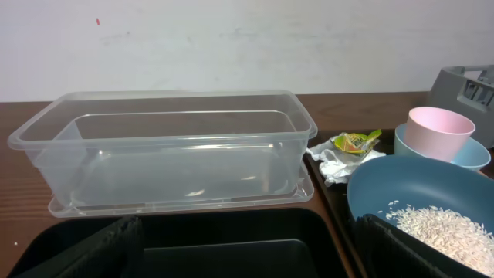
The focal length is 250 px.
(1) In photo terms, if a rope tied to the yellow-green snack packet located at (352, 143) is pulled rightwards, does the yellow-green snack packet located at (352, 143) move toward the centre or away from the centre?
(a) toward the centre (b) away from the centre
Solution: b
(2) For someone behind the camera facing the same way, is the pink bowl located at (444, 123) on their left-hand side?
(a) yes (b) no
Solution: b
